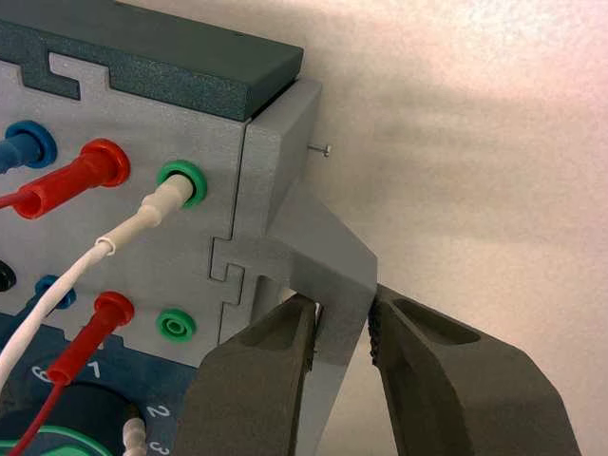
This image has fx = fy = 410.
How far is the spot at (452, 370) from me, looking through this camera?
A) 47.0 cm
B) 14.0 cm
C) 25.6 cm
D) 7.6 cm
D) 7.6 cm
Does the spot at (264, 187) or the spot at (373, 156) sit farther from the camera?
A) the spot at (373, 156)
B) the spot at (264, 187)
A) the spot at (373, 156)
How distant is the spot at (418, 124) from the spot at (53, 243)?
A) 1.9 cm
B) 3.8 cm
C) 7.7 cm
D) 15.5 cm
D) 15.5 cm
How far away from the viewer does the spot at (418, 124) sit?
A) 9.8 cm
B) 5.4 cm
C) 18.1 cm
C) 18.1 cm
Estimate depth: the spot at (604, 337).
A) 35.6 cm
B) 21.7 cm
B) 21.7 cm
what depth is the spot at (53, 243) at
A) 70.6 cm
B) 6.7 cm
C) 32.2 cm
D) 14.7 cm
D) 14.7 cm
